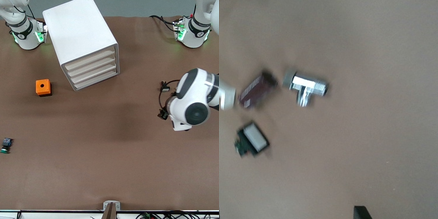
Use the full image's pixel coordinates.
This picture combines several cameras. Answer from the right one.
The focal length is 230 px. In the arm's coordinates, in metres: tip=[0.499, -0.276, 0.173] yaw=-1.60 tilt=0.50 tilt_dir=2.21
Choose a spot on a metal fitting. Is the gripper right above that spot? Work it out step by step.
Metal fitting: at (306, 86)
Where the gripper would land: (343, 131)
Error right in the image: about -0.048 m
Error up in the image: about 0.062 m
Image right, in the arm's axes = (cos(yaw), sin(yaw)) = (cos(-1.60), sin(-1.60)) = (-0.029, -1.000)
Image up, in the arm's axes = (-sin(yaw), cos(yaw)) = (1.000, -0.029)
Move = error right * image right + error up * image up = -0.048 * (-0.029, -1.000) + 0.062 * (1.000, -0.029) = (0.063, 0.046) m
Target = tip + move = (0.499, -0.276) + (0.063, 0.046) = (0.562, -0.230) m
Distance to move = sqrt(0.063^2 + 0.046^2) = 0.078 m
Lined up (within 0.02 m)? 0.078 >= 0.02, so no
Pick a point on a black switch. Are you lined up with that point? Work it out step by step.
Black switch: at (252, 140)
Where the gripper would land: (343, 131)
Error right in the image: about -0.137 m
Error up in the image: about -0.026 m
Image right, in the arm's axes = (cos(yaw), sin(yaw)) = (cos(-1.60), sin(-1.60)) = (-0.029, -1.000)
Image up, in the arm's axes = (-sin(yaw), cos(yaw)) = (1.000, -0.029)
Move = error right * image right + error up * image up = -0.137 * (-0.029, -1.000) + (-0.026) * (1.000, -0.029) = (-0.022, 0.138) m
Target = tip + move = (0.499, -0.276) + (-0.022, 0.138) = (0.477, -0.138) m
Distance to move = sqrt((-0.022)^2 + 0.138^2) = 0.140 m
Lined up (within 0.02 m)? 0.140 >= 0.02, so no
